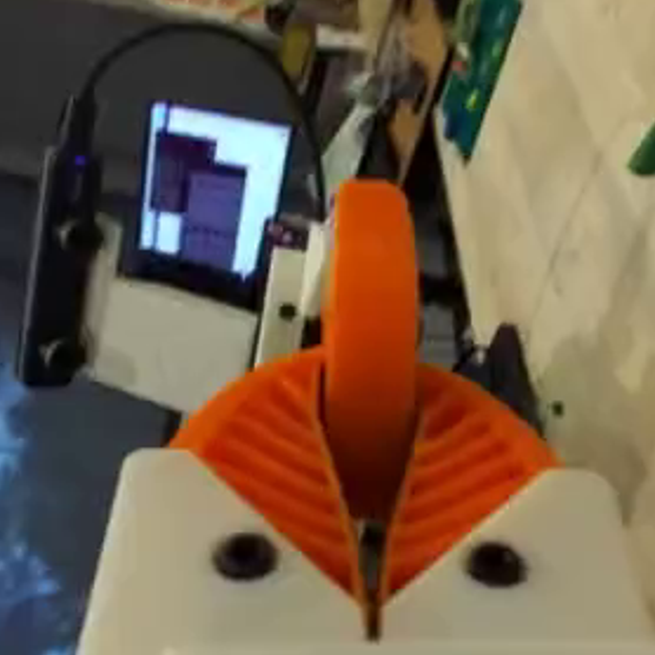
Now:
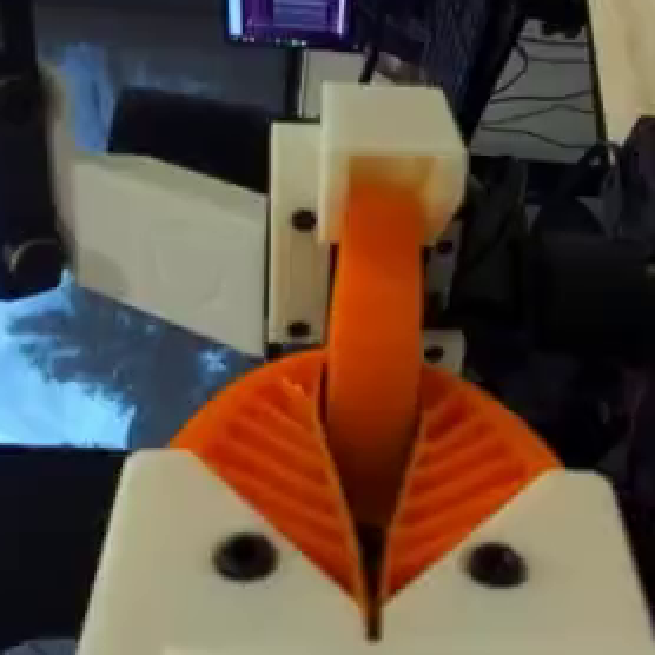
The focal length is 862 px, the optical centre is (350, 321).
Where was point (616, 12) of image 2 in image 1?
[482, 258]
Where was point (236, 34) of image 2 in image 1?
hidden
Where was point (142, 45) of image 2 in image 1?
hidden
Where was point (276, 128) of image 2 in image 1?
[275, 252]
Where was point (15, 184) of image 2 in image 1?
[63, 297]
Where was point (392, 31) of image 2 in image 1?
hidden
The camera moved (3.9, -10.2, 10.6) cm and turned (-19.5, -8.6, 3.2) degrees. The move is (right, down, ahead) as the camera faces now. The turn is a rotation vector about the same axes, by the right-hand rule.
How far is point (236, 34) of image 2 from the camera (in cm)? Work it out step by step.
Match in image 1: hidden, so can't triangulate
Depth by eye ≈ 204.5 cm
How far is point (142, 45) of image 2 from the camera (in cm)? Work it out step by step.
Match in image 1: hidden, so can't triangulate
Depth by eye ≈ 285.6 cm
